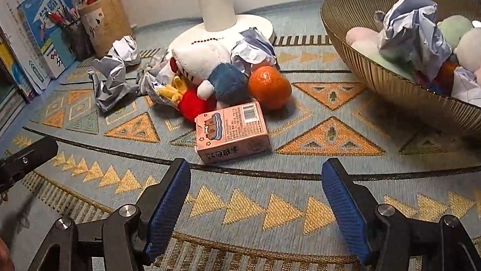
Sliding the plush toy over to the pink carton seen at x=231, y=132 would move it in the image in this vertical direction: down.
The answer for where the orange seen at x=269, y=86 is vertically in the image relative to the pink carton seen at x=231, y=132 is up.
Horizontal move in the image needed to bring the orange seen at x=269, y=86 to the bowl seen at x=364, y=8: right.
